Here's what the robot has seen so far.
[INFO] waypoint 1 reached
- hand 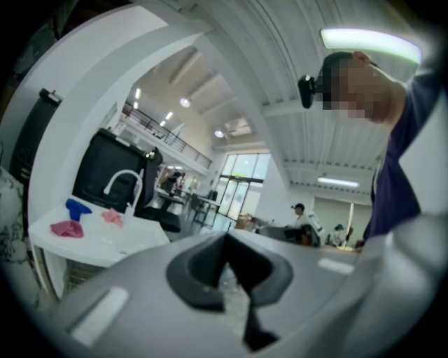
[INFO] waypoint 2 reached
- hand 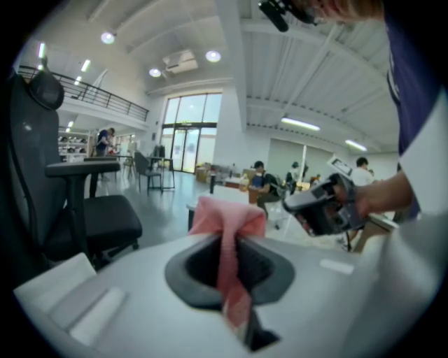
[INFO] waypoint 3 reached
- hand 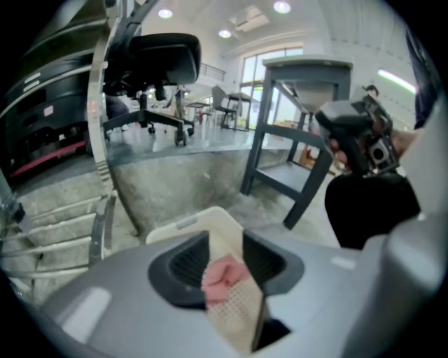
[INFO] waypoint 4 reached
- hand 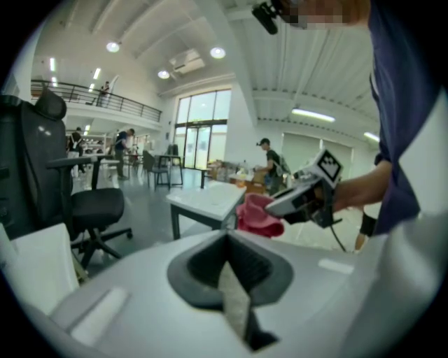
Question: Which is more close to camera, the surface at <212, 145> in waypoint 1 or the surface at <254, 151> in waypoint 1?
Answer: The surface at <254, 151> in waypoint 1.

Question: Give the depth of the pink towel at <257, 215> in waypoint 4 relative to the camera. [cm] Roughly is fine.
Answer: About 18 centimeters.

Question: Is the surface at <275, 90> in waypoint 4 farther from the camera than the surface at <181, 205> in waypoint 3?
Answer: Yes.

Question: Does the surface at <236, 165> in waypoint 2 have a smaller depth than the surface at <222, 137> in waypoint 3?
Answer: No.

